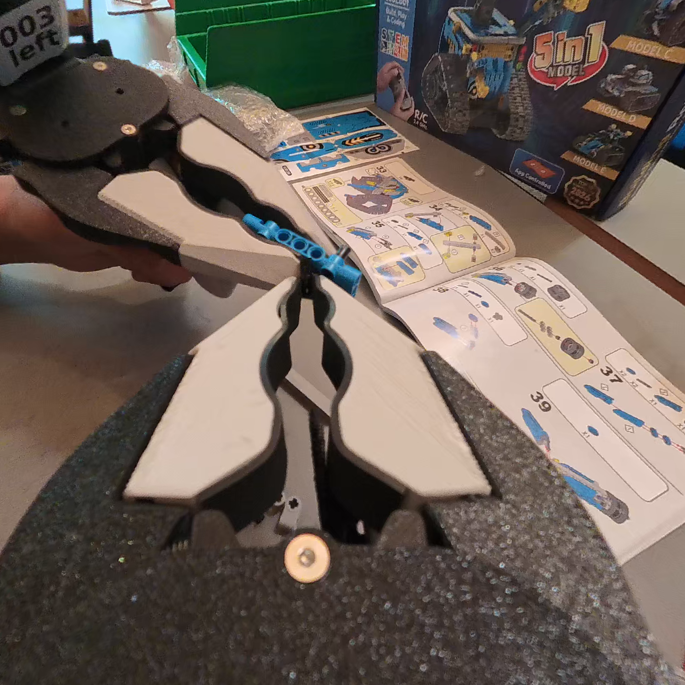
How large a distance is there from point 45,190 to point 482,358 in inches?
9.60

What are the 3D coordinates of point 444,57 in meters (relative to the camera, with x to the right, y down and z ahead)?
(0.102, -0.296, 0.377)

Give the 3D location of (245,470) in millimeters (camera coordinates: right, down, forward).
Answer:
(-18, 22, 68)

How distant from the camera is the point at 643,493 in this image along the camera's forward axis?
0.213 m

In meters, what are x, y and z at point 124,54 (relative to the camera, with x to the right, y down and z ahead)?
(-0.400, -0.526, 0.612)

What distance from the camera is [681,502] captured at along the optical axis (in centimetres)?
21.1

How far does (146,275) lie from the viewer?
0.721ft

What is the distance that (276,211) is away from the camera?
157mm

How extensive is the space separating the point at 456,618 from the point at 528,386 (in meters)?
0.216

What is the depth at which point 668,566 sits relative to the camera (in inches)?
7.69

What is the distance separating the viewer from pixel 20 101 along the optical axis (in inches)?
5.48

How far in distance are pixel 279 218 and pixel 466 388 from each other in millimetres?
110

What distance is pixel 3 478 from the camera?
0.194 metres

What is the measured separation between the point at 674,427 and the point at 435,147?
0.347 meters

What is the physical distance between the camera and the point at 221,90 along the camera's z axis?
408 millimetres

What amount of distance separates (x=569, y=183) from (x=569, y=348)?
18.7 centimetres

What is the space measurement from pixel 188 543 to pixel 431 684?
0.125 ft

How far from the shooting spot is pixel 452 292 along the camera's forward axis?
277 millimetres
